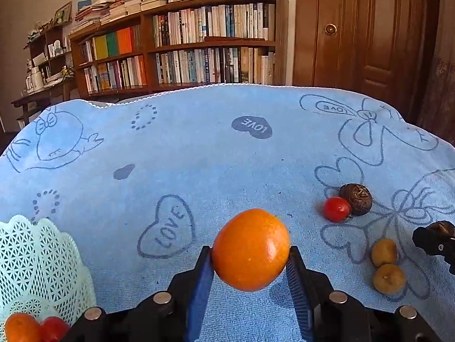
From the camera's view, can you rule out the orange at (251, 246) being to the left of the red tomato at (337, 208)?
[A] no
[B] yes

[A]

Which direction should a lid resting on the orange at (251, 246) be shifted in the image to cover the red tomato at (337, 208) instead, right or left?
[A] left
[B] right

[B]

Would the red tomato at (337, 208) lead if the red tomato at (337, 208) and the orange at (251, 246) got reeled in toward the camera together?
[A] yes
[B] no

[B]

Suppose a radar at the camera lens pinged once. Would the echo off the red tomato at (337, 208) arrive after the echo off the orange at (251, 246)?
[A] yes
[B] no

[A]

